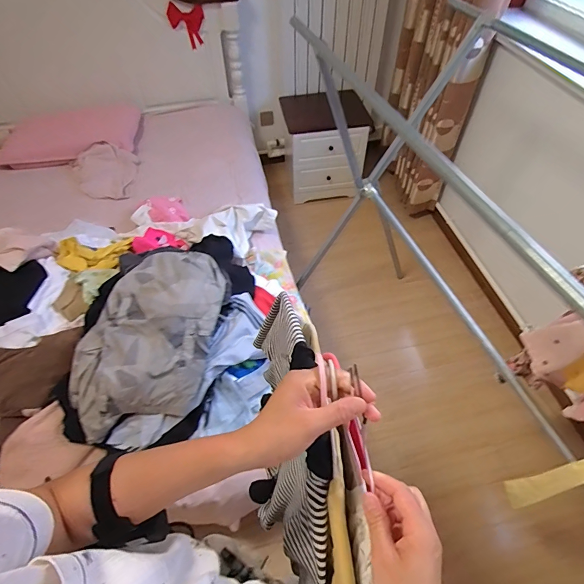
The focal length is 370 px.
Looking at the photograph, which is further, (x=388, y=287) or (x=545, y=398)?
(x=388, y=287)

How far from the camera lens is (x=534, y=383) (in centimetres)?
102.6

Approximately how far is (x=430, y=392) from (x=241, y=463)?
1.397 m

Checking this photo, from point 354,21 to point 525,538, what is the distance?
2.501m

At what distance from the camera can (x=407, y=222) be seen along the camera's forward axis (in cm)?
228.9

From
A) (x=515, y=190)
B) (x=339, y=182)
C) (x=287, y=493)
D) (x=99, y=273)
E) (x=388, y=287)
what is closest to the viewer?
(x=287, y=493)

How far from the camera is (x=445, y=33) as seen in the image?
1.589 m

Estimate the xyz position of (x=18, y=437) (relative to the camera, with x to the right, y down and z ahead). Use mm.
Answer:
(-650, 346, 879)

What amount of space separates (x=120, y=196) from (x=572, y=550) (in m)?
2.099

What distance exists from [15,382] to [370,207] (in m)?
1.761

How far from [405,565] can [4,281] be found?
3.946 ft

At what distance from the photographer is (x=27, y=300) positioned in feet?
3.337

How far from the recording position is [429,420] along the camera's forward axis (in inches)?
59.07

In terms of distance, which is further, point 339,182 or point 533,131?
point 339,182

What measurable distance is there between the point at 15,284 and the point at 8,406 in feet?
1.139

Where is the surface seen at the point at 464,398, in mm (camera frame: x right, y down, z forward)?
(725, 445, 1552)

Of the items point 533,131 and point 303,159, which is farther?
point 303,159

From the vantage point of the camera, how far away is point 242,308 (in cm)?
108.0

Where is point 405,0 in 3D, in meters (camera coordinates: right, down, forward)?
(0.599, -1.545, 1.961)

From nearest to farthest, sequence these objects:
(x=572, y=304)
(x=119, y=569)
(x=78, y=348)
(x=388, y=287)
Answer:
(x=119, y=569)
(x=572, y=304)
(x=78, y=348)
(x=388, y=287)

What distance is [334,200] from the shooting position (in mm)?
2194

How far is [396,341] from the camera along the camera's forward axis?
176.4 cm

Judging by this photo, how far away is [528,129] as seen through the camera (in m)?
1.524
